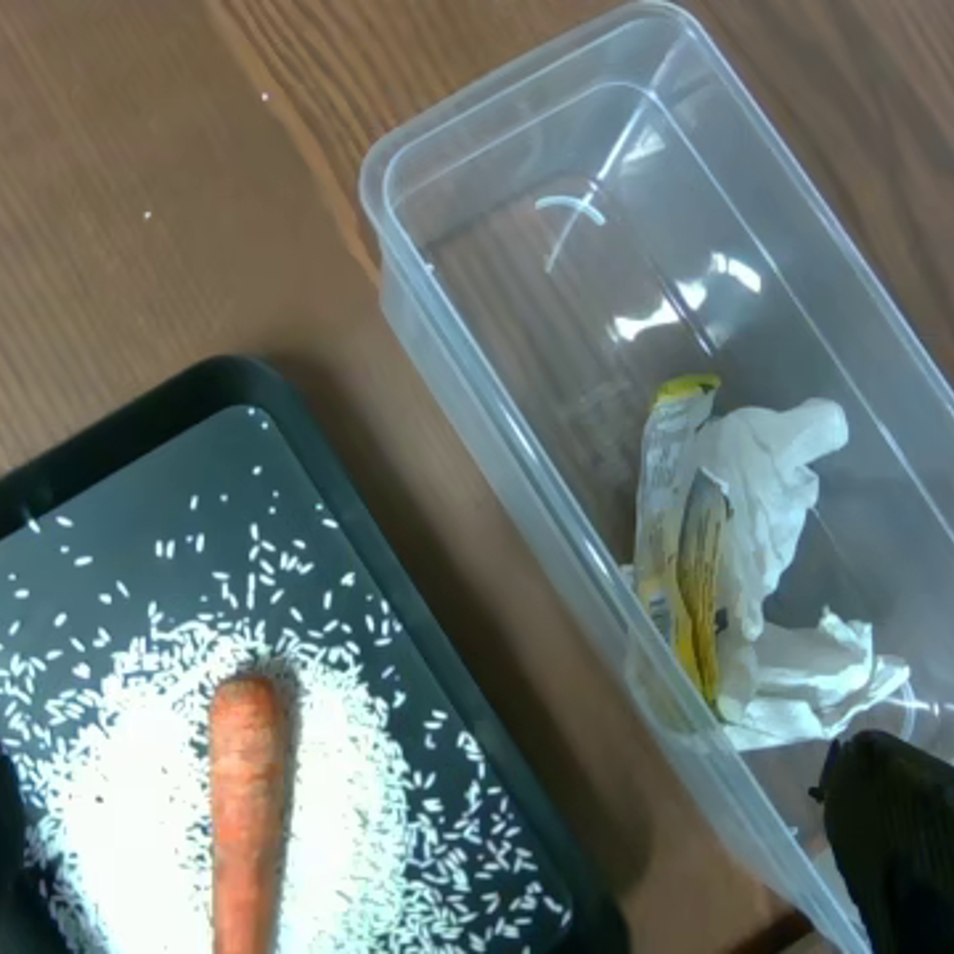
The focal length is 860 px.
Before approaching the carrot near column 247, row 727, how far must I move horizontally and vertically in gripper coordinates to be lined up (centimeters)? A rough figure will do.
left: 6, then down: 15
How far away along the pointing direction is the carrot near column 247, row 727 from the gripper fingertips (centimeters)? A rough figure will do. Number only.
17
